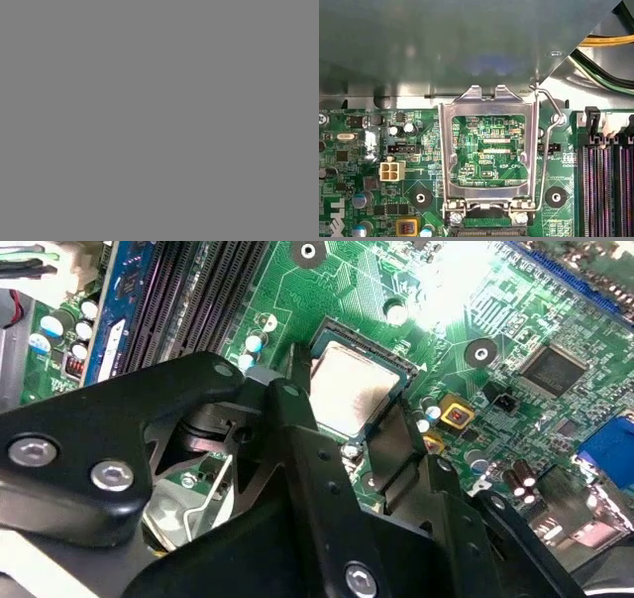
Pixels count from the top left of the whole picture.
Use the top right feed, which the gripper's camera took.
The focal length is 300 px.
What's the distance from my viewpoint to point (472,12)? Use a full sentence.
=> The camera's distance to point (472,12) comes out to 0.074 m.
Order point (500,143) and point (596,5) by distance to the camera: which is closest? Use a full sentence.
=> For point (500,143) versus point (596,5), closer to the camera is point (596,5).
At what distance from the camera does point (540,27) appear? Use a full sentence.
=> As far as I can tell, point (540,27) is 0.082 m from the camera.
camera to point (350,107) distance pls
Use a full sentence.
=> Relative to the camera, point (350,107) sits at a depth of 0.176 m.
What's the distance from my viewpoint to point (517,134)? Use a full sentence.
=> Measured from the camera, point (517,134) is 0.167 m away.
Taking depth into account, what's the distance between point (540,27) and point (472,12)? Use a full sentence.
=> A straight line from point (540,27) to point (472,12) would be 0.020 m long.
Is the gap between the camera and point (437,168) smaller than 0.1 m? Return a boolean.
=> false
